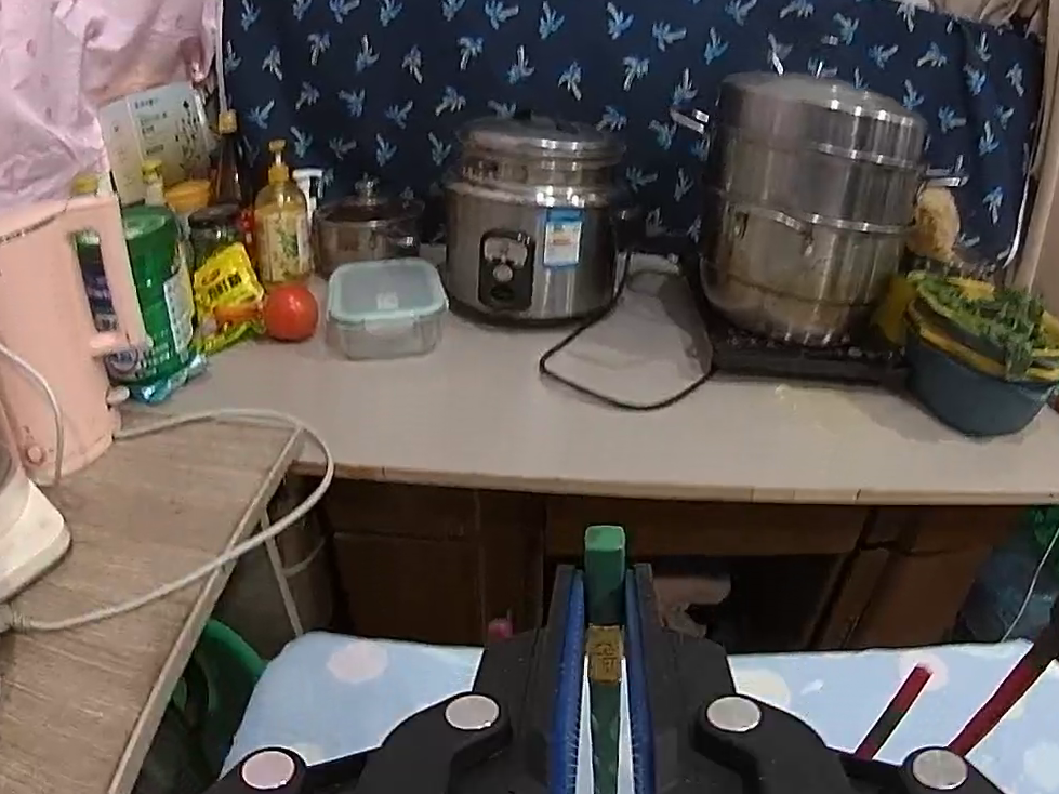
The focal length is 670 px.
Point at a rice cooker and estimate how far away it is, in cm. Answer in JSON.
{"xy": [531, 239], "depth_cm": 80.3}
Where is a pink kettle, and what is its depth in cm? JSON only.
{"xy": [51, 313], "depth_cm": 43.5}
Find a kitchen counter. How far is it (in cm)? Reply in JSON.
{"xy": [710, 433], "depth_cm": 70.8}
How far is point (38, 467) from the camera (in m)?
0.455
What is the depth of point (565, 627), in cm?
9.8
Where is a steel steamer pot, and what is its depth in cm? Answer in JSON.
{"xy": [818, 207], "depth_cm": 71.4}
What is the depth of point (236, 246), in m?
0.812
